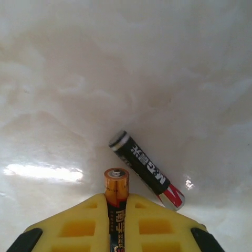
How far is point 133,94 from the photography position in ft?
0.292

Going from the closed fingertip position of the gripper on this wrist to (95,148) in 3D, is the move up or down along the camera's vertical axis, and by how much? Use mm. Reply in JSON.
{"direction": "up", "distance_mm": 26}

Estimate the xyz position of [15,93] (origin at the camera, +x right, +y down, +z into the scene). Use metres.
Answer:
(-0.050, -0.015, 0.091)

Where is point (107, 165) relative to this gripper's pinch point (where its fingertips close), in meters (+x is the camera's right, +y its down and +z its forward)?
(-0.004, -0.018, 0.005)

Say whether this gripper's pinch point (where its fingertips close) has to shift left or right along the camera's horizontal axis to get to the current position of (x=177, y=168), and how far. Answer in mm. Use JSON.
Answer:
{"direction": "right", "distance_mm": 29}

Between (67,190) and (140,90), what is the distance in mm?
61

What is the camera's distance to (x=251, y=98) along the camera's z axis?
8.8 centimetres

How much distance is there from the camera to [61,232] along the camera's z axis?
0.065 meters

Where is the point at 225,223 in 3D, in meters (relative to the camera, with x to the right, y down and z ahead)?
(0.050, 0.049, 0.104)

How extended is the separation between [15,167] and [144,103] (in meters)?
0.072

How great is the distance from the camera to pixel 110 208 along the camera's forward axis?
85 millimetres

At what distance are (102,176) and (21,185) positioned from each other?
0.043 m

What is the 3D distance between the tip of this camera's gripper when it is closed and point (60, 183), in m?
0.030

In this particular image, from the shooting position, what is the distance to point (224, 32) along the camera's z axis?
0.082 m

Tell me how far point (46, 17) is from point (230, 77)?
0.258ft

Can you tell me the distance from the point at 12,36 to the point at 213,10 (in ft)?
0.267

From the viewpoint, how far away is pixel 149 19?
81 mm

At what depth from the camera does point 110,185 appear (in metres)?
0.083

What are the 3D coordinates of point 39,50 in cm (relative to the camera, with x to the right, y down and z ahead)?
(-3.7, -3.2, 8.6)

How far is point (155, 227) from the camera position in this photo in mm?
72

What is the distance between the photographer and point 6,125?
3.74 inches
